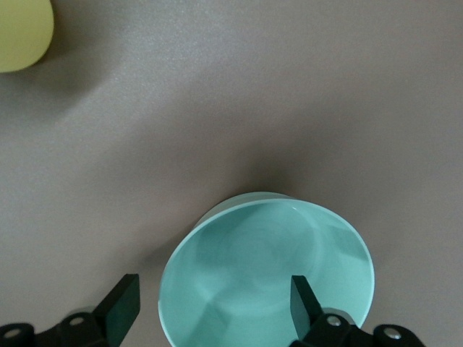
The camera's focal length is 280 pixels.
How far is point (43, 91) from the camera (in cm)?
14.9
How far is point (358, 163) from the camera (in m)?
0.180
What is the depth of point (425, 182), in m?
0.188
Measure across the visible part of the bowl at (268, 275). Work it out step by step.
Real size ~ 11.1 cm
Opposite edges: (164, 269), (373, 269)
Size in the image = 373 - 164 = 209 px
